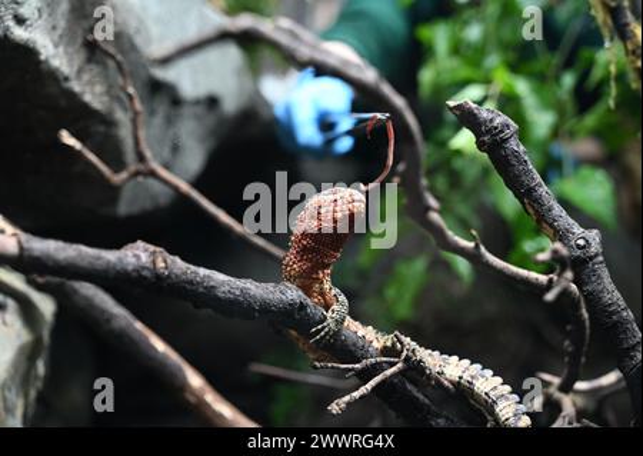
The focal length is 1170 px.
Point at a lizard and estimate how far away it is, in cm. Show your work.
Pixel: (393, 349)
Edge pixels: (299, 215), (507, 426)
Apparent size = sqrt((507 - 299)^2 + (426 - 215)^2) = 296 px
Actual size: about 19.7 cm
Distance = focal length * actual size / apparent size = 1170 * 19.7 / 296 = 77.9 cm
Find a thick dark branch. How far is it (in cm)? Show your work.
Pixel: (383, 100)
Edge pixels: (240, 15), (572, 292)
Apparent size = sqrt((572 - 240)^2 + (292 - 15)^2) = 432 px
Actual size: about 39.5 cm
Distance = focal length * actual size / apparent size = 1170 * 39.5 / 432 = 107.0 cm
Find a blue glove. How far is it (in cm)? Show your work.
Pixel: (316, 115)
Edge pixels: (309, 152), (323, 76)
Apparent size = sqrt((323 - 309)^2 + (152 - 76)^2) = 77 px
Actual size: about 8.1 cm
Distance = focal length * actual size / apparent size = 1170 * 8.1 / 77 = 123.1 cm
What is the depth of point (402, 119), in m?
1.053
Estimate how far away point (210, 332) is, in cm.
136.8
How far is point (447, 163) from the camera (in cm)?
129.7
